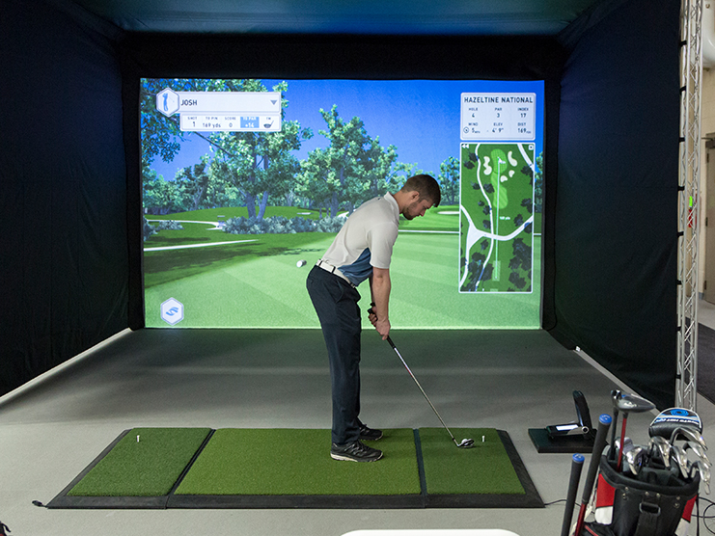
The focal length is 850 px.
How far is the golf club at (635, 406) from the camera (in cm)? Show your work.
Edges: (651, 402), (616, 469)
True size ~ 15.4 cm
Apparent size = sqrt((651 - 616)**2 + (469 - 402)**2) = 76 px
Depth = focal length * true size / apparent size = 850 * 15.4 / 76 = 172.2 cm
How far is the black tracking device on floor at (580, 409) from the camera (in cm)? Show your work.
Edges: (575, 390), (575, 436)
True size ~ 24.6 cm
Apparent size = 436 - 390 = 46 px
Depth = focal length * true size / apparent size = 850 * 24.6 / 46 = 454.6 cm
